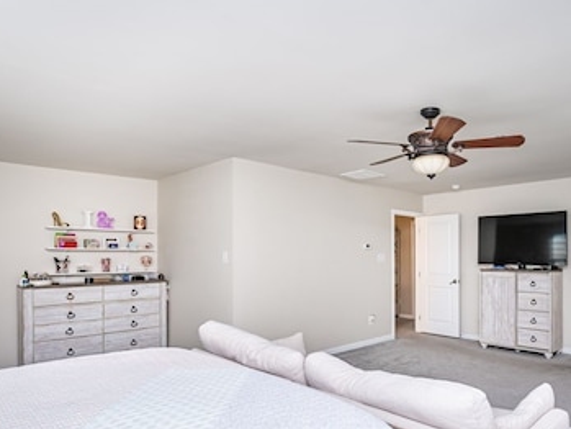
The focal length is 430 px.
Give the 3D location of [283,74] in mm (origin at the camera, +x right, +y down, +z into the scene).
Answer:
(18, -798, 2600)

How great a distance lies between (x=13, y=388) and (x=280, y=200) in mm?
3341

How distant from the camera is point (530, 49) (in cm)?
210

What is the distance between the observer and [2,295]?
5095mm

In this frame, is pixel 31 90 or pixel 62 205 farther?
pixel 62 205

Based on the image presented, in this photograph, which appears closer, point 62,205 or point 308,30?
point 308,30

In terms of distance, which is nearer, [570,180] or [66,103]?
[66,103]

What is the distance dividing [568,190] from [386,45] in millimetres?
4445

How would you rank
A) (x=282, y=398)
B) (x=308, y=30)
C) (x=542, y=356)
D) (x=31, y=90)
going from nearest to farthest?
(x=282, y=398)
(x=308, y=30)
(x=31, y=90)
(x=542, y=356)

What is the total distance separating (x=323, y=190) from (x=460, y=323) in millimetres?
3011

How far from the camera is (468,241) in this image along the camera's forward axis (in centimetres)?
620

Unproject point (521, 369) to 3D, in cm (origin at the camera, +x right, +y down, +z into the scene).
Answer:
(266, 175, 430)

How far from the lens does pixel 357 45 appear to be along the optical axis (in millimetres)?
2194

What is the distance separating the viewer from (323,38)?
7.10 ft

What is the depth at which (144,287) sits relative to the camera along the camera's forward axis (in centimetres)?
539

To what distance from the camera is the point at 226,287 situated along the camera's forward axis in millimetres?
4626

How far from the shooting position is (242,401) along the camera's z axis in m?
1.64

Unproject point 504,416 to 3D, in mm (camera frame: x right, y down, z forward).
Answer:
(853, 788, 1479)

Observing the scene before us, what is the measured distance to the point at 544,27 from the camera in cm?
190

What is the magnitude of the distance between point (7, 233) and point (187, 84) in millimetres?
3466

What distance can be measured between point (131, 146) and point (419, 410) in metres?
3.71

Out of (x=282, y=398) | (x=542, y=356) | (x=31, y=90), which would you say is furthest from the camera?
(x=542, y=356)

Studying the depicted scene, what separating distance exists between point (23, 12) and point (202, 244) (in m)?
3.20
